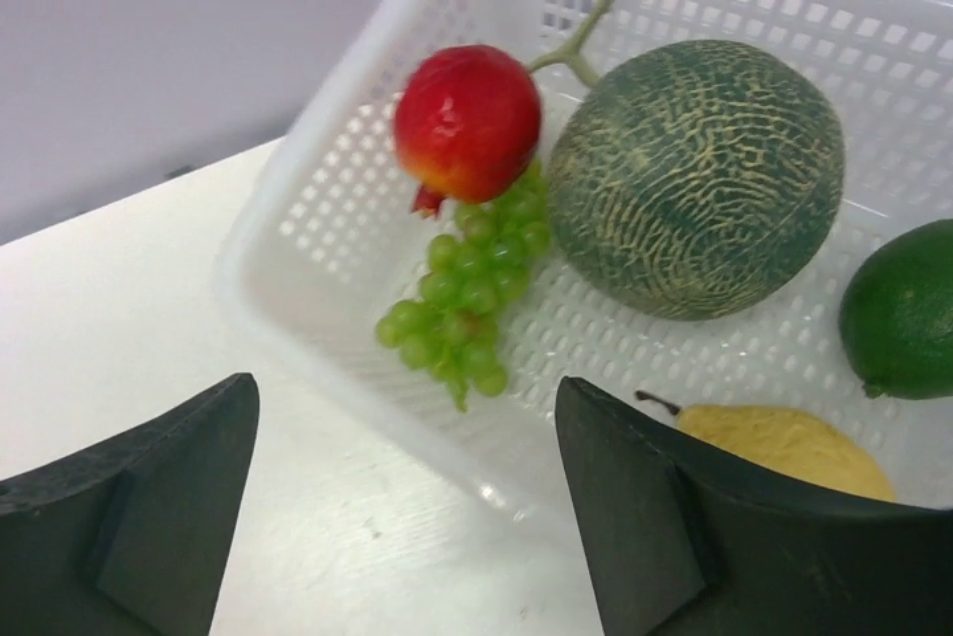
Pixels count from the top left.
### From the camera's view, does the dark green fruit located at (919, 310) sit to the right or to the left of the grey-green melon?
Right.

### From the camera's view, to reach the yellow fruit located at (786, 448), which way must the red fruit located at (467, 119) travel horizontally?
Right.

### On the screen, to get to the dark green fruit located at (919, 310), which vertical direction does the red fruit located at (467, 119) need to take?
Down.

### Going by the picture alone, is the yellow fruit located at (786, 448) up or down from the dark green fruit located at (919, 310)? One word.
Down.

